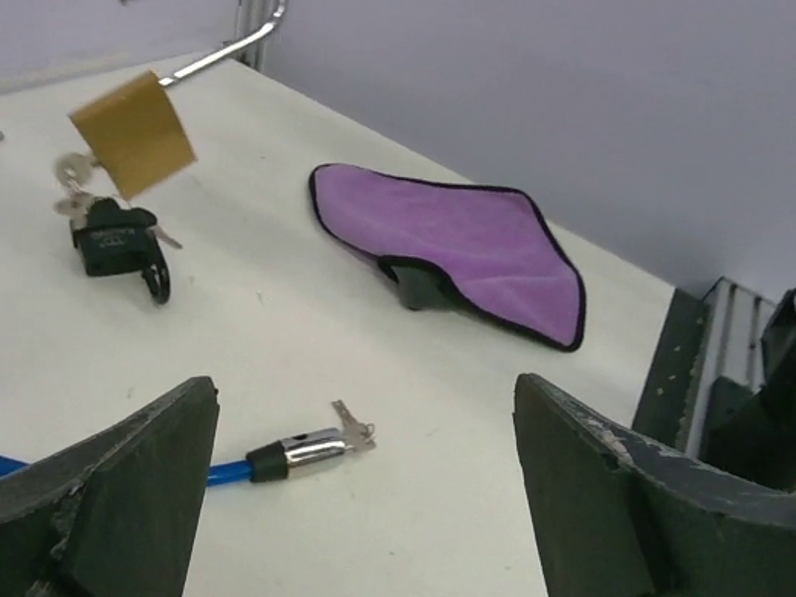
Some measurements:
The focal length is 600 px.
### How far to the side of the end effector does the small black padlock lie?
left 19.8 cm

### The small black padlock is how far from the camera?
~46.5 cm

